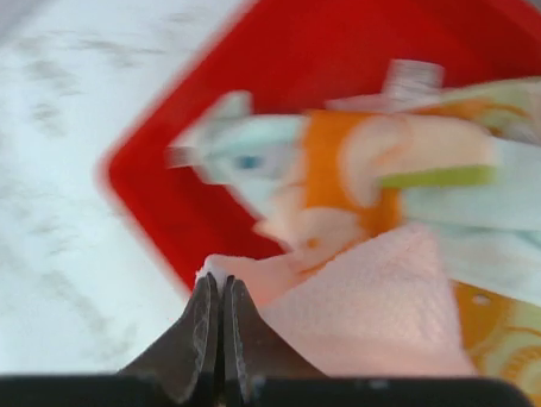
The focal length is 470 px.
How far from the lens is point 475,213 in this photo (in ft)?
1.085

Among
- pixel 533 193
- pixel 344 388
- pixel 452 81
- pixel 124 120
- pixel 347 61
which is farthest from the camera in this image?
pixel 124 120

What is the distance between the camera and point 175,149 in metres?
0.397

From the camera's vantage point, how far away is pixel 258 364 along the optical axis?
0.261 ft

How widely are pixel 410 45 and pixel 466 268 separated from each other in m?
0.179

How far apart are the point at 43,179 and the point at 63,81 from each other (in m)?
0.105

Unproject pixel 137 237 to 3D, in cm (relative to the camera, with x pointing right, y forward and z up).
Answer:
(-13.0, 44.4, -3.3)

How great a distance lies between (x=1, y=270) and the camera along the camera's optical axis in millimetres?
486

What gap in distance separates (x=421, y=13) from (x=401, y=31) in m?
0.020

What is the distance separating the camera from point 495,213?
1.065 feet

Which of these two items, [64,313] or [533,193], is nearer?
[533,193]

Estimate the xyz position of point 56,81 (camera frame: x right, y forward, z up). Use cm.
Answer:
(-22.7, 47.8, 12.9)

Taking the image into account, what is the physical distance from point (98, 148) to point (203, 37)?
0.151m

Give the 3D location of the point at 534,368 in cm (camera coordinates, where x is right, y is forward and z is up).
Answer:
(17.9, 32.7, -11.3)

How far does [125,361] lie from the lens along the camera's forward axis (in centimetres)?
44.1

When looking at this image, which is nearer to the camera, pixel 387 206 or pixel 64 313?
pixel 387 206

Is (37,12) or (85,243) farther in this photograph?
(37,12)

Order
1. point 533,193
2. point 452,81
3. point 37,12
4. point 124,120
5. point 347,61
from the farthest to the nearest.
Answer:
point 37,12 → point 124,120 → point 347,61 → point 452,81 → point 533,193

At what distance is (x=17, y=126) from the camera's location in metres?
0.488

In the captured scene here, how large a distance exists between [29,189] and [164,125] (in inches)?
8.30

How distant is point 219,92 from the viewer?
389 millimetres

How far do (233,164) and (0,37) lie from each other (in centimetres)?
33.2

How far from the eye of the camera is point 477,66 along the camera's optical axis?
36.3cm
